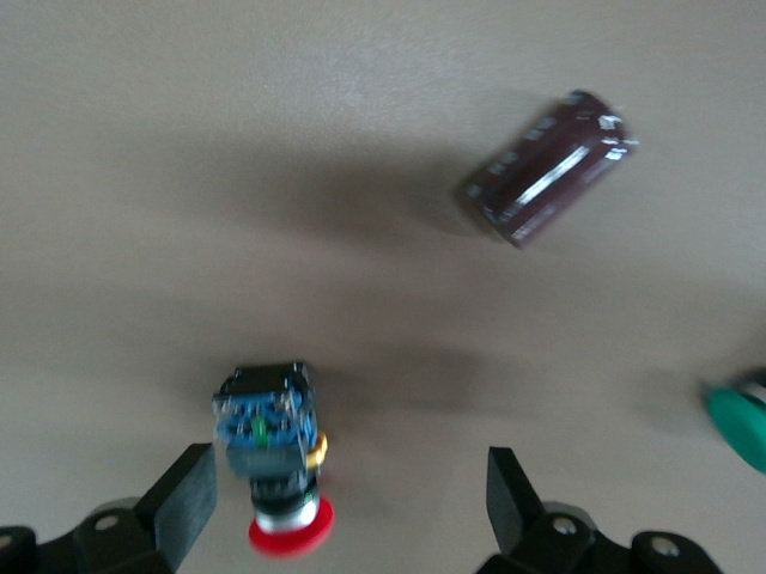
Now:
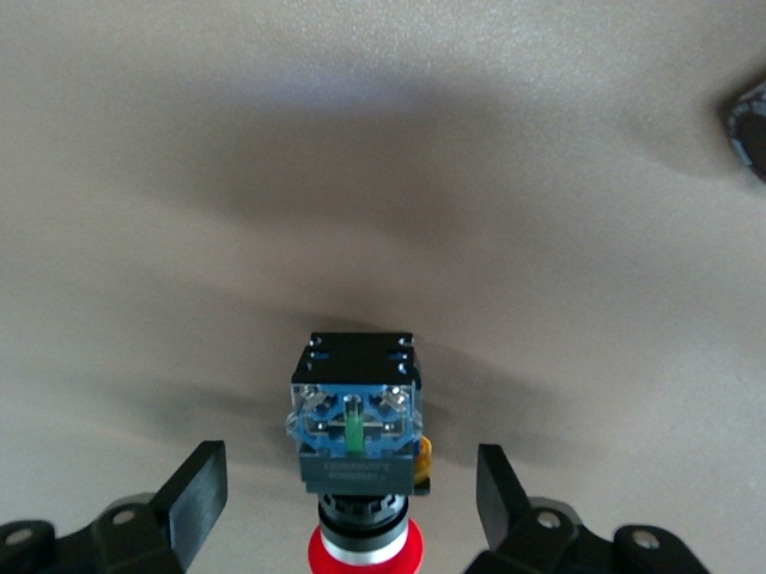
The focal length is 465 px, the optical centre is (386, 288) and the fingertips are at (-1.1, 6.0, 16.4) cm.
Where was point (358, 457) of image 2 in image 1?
[264, 449]
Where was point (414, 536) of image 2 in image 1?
[326, 510]
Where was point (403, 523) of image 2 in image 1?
[313, 496]
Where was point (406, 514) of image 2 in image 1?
[314, 489]
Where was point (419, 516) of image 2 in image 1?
[326, 489]
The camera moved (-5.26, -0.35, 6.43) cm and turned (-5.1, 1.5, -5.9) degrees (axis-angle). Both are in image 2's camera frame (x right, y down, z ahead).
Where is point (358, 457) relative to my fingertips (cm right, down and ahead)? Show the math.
In image 1: (264, 449)
Lens distortion: small
With the camera's turn undone = (264, 449) rotated by (5.1, -1.5, 5.9) degrees = (241, 391)
Disparity in x = 241 − 358 = -117 px
Pixels from centre = 241 − 386 = -145 px
Depth = (focal length × move right − pixels from centre × move ahead) / disparity = (465 × (-5.26) − (-145) × 6.43) / (-117) = (-2445.9 − (-932.35)) / (-117) = -1513.55 / (-117) = 12.9 cm
Right of the camera = (x − centre x) × depth / focal length = (358 − 386) × 12.9 / 465 = -0.8 cm
Down from the camera = (y − centre y) × depth / focal length = (457 − 288) × 12.9 / 465 = 4.7 cm
Offset = (right, down, depth) − fingertips = (-0.8, 4.7, 12.9) − (-1.1, 6.0, 16.4) = (0.3, -1.3, -3.5) cm
Would closing now pinch that exact spot? maybe
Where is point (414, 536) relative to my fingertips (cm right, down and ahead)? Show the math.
In image 1: (326, 510)
Lens distortion: small
With the camera's turn undone = (326, 510) rotated by (5.1, -1.5, 5.9) degrees = (296, 454)
Disparity in x = 296 − 414 = -118 px
Pixels from centre = 296 − 386 = -90 px
Depth = (focal length × move right − pixels from centre × move ahead) / disparity = (465 × (-5.26) − (-90) × 6.43) / (-118) = (-2445.9 − (-578.7)) / (-118) = -1867.2 / (-118) = 15.8 cm
Right of the camera = (x − centre x) × depth / focal length = (414 − 386) × 15.8 / 465 = 1.0 cm
Down from the camera = (y − centre y) × depth / focal length = (536 − 288) × 15.8 / 465 = 8.4 cm
Offset = (right, down, depth) − fingertips = (1.0, 8.4, 15.8) − (-1.1, 6.0, 16.4) = (2.1, 2.4, -0.6) cm
Would closing now pinch that exact spot? no
